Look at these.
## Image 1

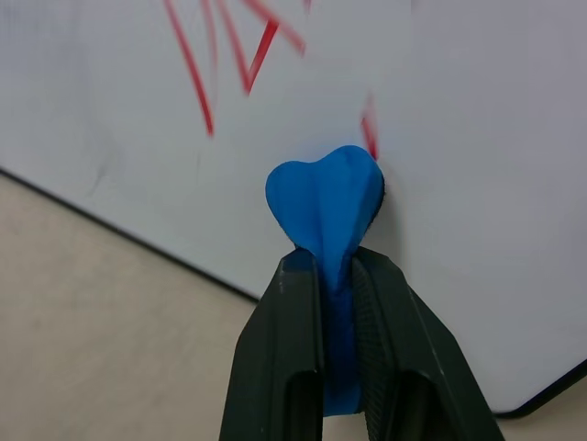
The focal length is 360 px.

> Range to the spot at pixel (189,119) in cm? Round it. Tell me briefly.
About 12 cm.
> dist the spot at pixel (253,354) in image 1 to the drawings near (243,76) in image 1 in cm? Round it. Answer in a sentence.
It's about 8 cm.
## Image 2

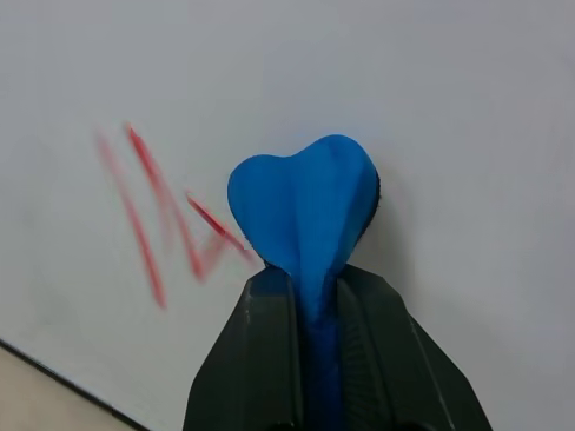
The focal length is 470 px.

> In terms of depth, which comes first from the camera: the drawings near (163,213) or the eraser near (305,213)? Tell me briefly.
The eraser.
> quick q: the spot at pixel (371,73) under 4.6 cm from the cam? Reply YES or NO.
NO
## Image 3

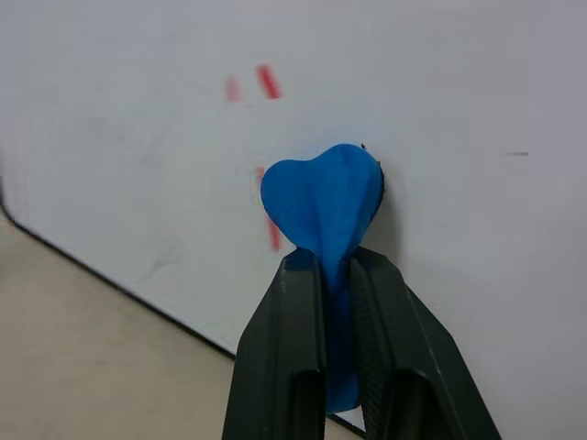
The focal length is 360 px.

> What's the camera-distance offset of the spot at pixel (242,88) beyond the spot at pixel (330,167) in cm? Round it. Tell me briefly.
by 2 cm
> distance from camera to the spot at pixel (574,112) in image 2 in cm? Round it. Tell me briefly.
10 cm.
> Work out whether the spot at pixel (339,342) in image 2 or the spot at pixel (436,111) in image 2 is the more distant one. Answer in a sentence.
I think the spot at pixel (436,111) in image 2.
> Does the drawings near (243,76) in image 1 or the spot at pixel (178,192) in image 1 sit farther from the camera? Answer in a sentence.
The spot at pixel (178,192) in image 1 sits farther back.
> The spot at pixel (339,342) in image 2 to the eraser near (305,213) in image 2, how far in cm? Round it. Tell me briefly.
Somewhere around 3 cm.
